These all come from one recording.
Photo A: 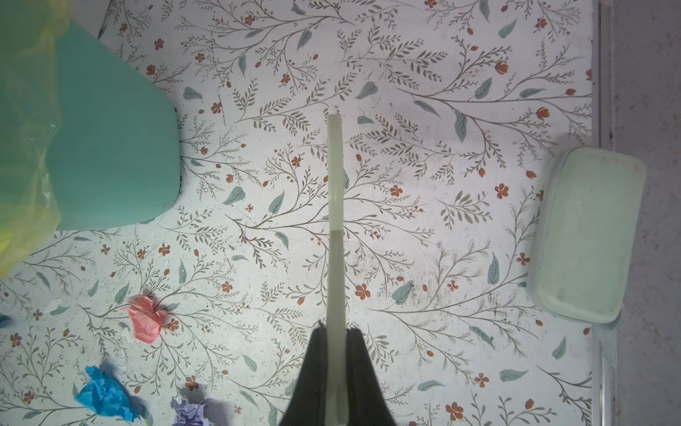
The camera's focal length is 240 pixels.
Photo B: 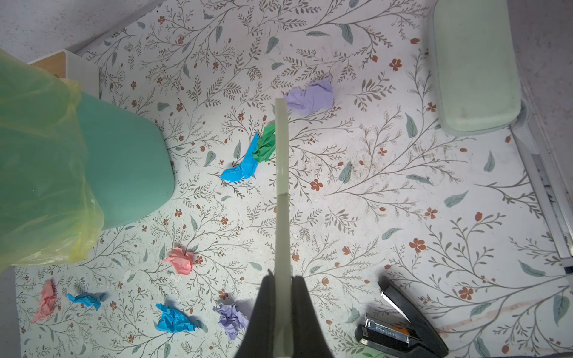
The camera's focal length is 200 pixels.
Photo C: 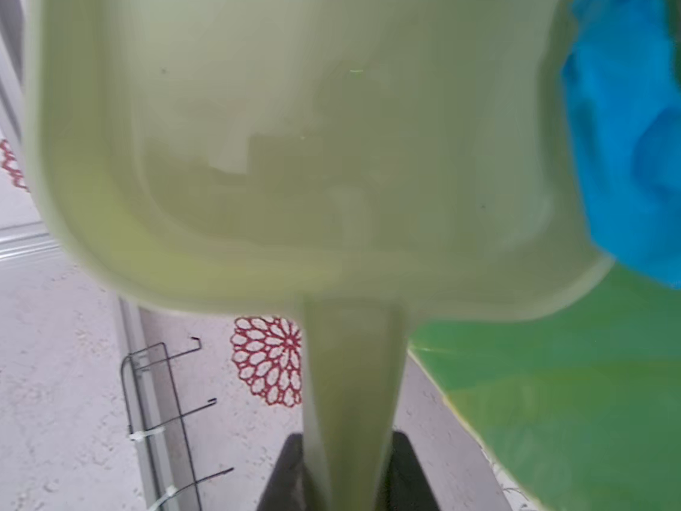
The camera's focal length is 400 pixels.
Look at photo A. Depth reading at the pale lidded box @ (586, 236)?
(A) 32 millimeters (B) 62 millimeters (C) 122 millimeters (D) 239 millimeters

(D)

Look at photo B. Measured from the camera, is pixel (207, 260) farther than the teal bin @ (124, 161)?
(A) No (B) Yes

(B)

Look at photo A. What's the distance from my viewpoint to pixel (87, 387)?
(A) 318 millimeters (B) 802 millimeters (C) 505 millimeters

(A)

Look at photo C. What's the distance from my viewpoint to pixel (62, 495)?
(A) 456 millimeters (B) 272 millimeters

(A)

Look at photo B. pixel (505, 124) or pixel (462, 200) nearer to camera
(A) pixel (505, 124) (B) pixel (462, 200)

(A)

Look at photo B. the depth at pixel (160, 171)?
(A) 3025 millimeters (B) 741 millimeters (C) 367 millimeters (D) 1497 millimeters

(C)

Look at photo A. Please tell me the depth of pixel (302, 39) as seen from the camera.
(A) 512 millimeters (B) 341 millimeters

(B)

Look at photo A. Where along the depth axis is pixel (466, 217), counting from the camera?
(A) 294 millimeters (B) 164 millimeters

(A)

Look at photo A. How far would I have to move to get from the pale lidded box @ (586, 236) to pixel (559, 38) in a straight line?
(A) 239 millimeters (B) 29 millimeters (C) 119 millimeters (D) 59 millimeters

(A)

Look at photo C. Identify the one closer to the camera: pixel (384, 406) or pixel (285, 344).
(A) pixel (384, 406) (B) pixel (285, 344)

(A)

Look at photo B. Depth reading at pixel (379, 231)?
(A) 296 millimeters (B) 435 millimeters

(A)

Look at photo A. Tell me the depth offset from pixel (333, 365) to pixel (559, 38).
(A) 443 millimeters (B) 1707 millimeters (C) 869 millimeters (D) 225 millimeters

(D)

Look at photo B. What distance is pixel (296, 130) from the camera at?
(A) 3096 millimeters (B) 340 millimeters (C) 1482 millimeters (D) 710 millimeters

(B)

